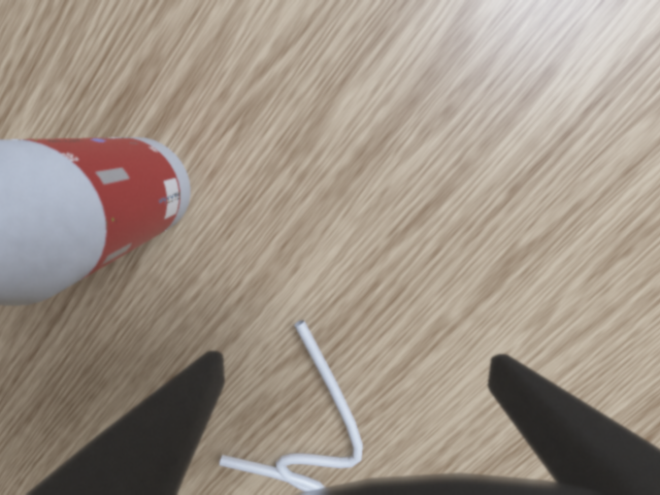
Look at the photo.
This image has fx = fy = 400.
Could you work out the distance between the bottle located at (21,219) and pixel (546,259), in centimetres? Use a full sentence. The bottle located at (21,219) and pixel (546,259) are 23.8 cm apart.
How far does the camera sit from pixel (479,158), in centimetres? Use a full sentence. Relative to the camera, pixel (479,158) sits at a depth of 21.3 cm.
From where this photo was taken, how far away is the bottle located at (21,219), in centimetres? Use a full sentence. The depth of the bottle located at (21,219) is 10.8 cm.
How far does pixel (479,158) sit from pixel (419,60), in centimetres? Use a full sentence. The distance of pixel (419,60) from pixel (479,158) is about 5.8 cm.
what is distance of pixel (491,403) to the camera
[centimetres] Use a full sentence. In camera coordinates, pixel (491,403) has a depth of 25.4 cm.
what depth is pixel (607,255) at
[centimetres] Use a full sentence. The z-distance from the camera to pixel (607,255) is 22.7 cm.
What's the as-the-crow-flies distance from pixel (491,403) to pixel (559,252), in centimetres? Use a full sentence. The vector from pixel (491,403) to pixel (559,252) has a length of 10.2 cm.
